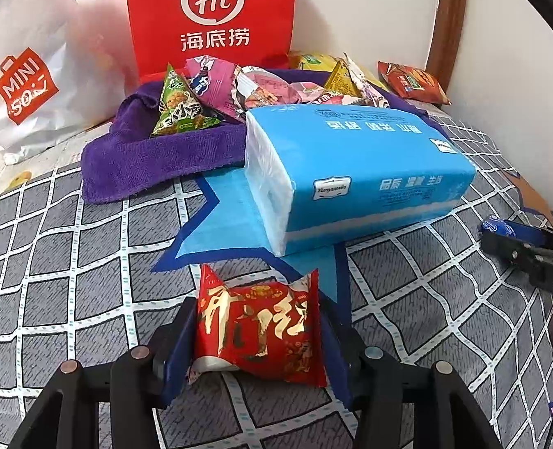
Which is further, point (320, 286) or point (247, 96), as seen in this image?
point (247, 96)

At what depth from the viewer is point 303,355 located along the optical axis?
9.1cm

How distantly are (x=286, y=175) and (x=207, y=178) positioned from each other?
97mm

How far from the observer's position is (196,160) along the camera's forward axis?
17.0 cm

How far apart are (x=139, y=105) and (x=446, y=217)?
1.057ft

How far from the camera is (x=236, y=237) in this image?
15.0 cm

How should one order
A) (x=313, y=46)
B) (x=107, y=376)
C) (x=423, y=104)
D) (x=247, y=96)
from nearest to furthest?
(x=107, y=376) → (x=247, y=96) → (x=313, y=46) → (x=423, y=104)

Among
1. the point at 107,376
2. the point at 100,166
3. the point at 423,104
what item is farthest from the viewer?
the point at 423,104

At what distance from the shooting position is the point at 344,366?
0.067 metres

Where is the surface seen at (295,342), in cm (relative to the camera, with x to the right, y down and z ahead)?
(0.8, 4.6, 9.1)

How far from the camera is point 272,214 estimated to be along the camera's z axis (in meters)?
0.136

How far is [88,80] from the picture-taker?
0.220 meters

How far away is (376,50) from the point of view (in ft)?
1.477

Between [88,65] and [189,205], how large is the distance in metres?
0.268

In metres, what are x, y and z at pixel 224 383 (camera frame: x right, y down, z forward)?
(-0.021, 0.069, 0.092)

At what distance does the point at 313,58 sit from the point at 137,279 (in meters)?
0.427

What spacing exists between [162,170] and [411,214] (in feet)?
0.574

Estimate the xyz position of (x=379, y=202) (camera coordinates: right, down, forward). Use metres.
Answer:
(0.057, -0.013, 0.131)

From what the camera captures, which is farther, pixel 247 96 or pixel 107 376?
pixel 247 96

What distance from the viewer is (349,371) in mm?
65

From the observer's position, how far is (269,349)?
88 mm

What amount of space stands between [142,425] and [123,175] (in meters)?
0.161
